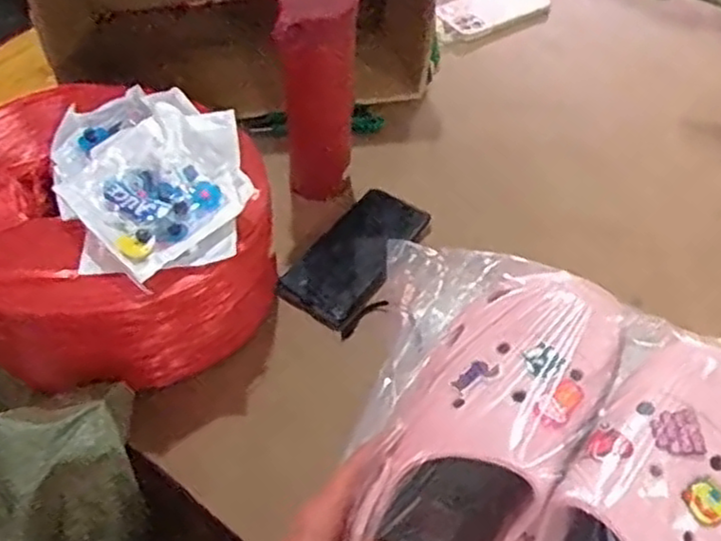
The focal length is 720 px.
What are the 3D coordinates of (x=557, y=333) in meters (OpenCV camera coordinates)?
(0.122, 0.039, 0.450)

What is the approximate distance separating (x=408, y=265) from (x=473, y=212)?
0.799 feet

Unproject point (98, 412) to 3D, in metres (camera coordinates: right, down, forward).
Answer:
(-0.194, 0.105, 0.527)

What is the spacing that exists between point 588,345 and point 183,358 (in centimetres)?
31.6

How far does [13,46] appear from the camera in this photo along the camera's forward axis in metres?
0.903

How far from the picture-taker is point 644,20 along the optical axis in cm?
101.9

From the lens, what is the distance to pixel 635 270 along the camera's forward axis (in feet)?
2.422

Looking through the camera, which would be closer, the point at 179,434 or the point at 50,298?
the point at 50,298

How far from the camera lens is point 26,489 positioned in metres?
0.488

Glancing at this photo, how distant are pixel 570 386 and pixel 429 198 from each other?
0.340 m

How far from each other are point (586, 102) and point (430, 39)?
8.02 inches

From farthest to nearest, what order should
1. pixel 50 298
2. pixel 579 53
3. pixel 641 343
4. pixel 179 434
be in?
pixel 579 53 → pixel 179 434 → pixel 50 298 → pixel 641 343

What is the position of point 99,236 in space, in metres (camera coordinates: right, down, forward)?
(-0.191, -0.025, 0.519)

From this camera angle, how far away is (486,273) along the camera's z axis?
1.635ft

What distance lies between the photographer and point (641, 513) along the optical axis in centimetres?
38.6

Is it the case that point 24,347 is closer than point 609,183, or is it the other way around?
point 24,347

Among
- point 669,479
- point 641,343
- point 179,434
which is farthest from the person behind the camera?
point 179,434

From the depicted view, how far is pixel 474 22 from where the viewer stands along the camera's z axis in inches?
37.90

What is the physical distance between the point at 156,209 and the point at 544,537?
34.1 centimetres

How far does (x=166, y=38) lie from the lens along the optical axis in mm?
984

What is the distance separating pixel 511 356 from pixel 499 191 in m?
0.348

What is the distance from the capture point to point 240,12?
3.324 ft

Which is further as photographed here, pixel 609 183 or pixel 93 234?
pixel 609 183
